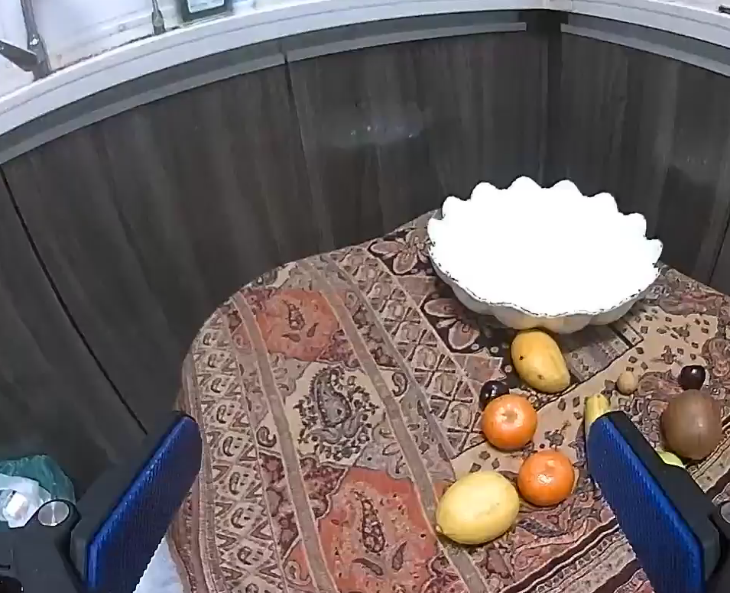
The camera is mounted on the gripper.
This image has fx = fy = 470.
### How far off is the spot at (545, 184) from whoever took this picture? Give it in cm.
Approx. 82.7 cm.

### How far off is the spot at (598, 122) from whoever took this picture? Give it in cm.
Approx. 63.8 cm.

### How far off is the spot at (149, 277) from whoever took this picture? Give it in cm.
Approx. 62.2 cm.

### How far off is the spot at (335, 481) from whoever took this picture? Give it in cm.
Approx. 38.3 cm.

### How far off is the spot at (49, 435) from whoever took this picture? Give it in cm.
Approx. 67.6 cm.

